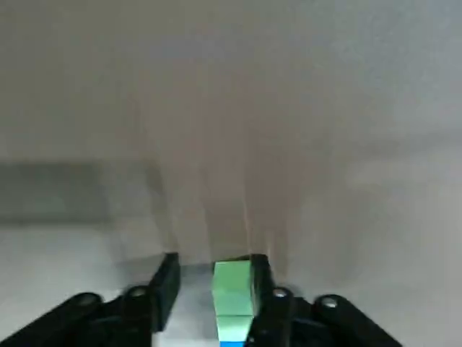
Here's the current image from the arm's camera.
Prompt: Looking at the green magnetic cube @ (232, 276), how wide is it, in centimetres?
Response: 1.8 centimeters.

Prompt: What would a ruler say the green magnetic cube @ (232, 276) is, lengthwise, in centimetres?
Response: 2.6 centimeters.

